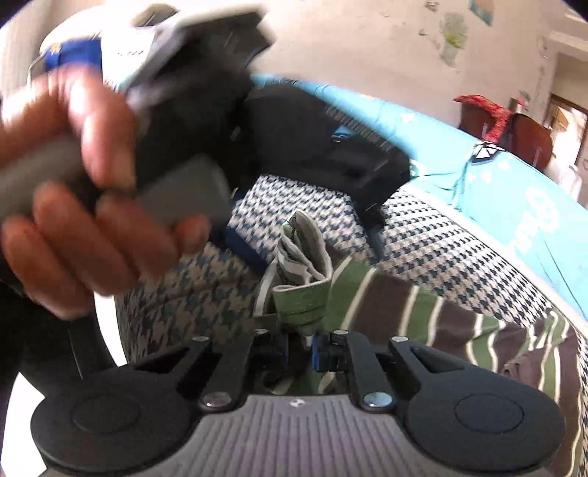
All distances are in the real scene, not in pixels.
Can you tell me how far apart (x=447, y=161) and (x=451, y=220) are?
0.143m

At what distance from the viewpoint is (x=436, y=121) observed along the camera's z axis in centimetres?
49.3

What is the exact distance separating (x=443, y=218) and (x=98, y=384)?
0.487 meters

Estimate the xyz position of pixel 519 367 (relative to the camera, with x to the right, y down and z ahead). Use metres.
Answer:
(0.206, 0.104, 0.174)

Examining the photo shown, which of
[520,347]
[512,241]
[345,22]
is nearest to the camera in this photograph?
[520,347]

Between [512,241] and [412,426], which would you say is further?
[512,241]

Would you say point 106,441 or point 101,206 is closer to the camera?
point 106,441

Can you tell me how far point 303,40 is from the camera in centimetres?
111.9

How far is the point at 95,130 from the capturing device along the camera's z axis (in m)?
0.067

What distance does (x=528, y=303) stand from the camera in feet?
0.863

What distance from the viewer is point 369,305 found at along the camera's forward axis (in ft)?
0.752

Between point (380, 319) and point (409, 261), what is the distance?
109mm

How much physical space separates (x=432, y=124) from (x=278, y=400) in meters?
0.622

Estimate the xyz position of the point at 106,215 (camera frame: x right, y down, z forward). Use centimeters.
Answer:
(-6.7, -1.4, 7.9)

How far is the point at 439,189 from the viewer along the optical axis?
19.10 inches

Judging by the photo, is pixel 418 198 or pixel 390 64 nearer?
pixel 418 198

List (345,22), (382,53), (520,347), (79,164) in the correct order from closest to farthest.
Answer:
(79,164), (520,347), (345,22), (382,53)

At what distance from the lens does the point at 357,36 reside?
3.786 ft

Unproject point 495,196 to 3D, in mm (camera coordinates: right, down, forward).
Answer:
(367, -109, 401)

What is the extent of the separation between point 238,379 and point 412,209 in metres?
0.427

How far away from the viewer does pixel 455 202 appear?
1.509 ft

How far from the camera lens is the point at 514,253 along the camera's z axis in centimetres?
37.1

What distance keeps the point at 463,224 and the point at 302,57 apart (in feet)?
4.196
